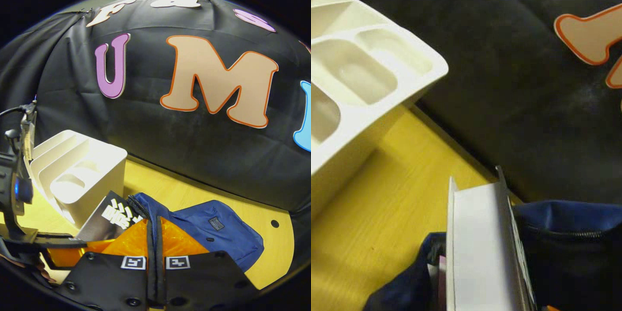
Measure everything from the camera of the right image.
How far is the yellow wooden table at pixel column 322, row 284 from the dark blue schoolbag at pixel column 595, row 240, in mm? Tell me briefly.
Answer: I'd say 251 mm.
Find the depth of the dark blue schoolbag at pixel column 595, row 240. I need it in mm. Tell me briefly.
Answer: Somewhere near 131 mm.
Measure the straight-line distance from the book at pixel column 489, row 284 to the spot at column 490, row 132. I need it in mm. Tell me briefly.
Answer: It comes to 421 mm.
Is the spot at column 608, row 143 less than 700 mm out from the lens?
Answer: yes
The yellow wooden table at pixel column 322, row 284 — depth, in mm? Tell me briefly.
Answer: About 193 mm from the camera.
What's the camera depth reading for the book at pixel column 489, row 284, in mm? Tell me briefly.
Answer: It's about 105 mm away.
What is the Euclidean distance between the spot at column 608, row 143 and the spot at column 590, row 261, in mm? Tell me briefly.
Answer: approx 382 mm
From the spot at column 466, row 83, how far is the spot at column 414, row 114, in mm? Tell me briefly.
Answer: I'd say 136 mm.
